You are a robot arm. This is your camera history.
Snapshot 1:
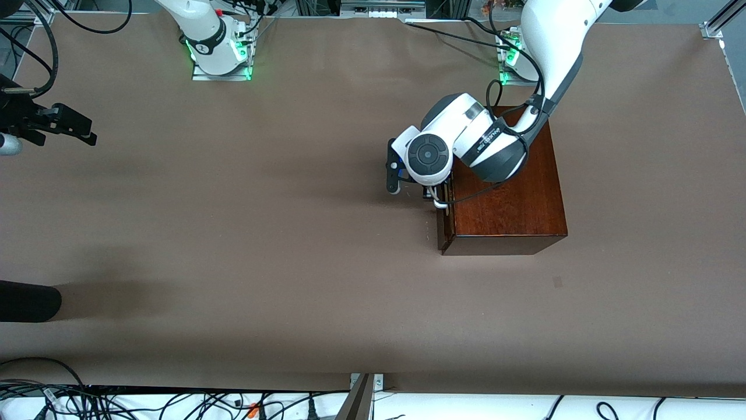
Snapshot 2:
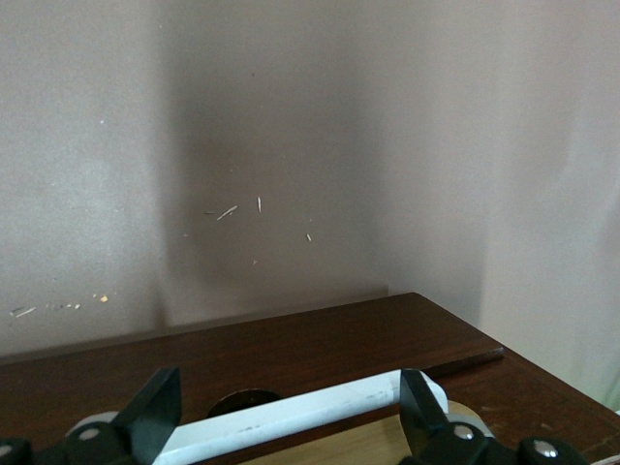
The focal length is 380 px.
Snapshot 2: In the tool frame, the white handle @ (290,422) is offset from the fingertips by 0.001 meters to the right, 0.017 meters down and 0.006 meters back.
